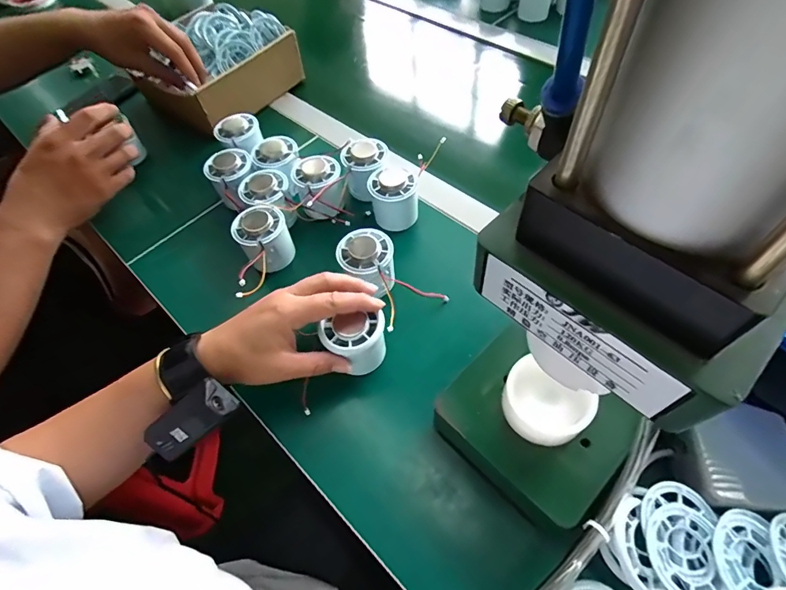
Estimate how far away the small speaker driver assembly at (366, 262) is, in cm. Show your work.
Edges: (375, 228), (376, 295)
True size ≈ 6.7 cm
Size in the image = √((376 - 375)² + (295 - 228)²) = 67 px
Focal length ≈ 420 px
Distance = focal length × true size / size in the image = 420 × 6.7 / 67 = 42.0 cm
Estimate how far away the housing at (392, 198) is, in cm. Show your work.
Edges: (392, 164), (392, 231)
True size ≈ 7.5 cm
Size in the image = 231 - 164 = 67 px
Distance = focal length × true size / size in the image = 420 × 7.5 / 67 = 47.0 cm
